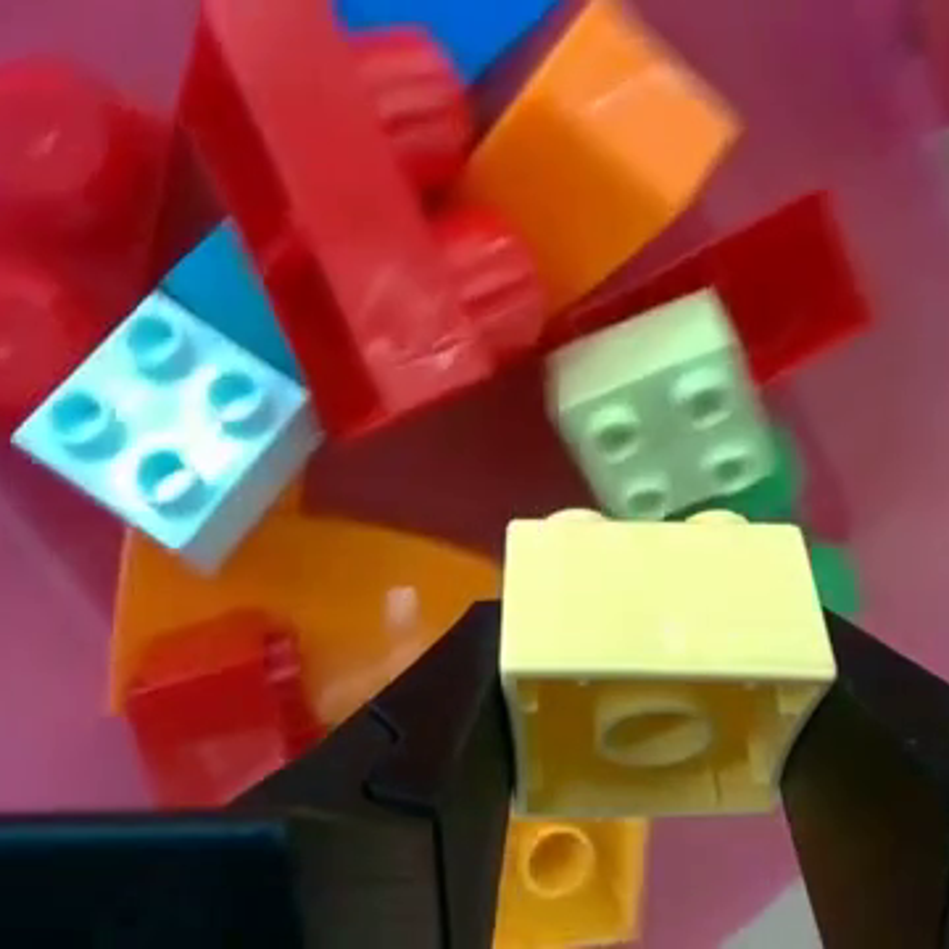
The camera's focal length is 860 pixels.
**Question:** Do you know how wide the pale yellow brick near (657, 655) is? Measure in m.
**Answer:** Maybe 0.032 m.

